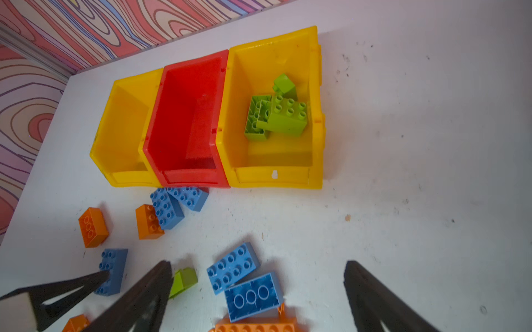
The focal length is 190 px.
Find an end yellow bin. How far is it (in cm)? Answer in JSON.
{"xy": [283, 160], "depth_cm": 27.7}
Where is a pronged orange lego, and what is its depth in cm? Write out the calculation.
Pixel: (95, 233)
Edges: (87, 210), (98, 245)
Size in the image = sqrt((98 - 87)^2 + (245 - 210)^2) = 37 px
Physical size: about 6.8 cm
Depth = focal length * physical size / size in the image = 190 * 6.8 / 37 = 34.9 cm
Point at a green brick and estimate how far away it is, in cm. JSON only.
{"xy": [283, 85], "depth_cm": 27.0}
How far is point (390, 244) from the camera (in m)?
0.208
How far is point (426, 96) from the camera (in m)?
0.244
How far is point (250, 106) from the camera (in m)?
0.295
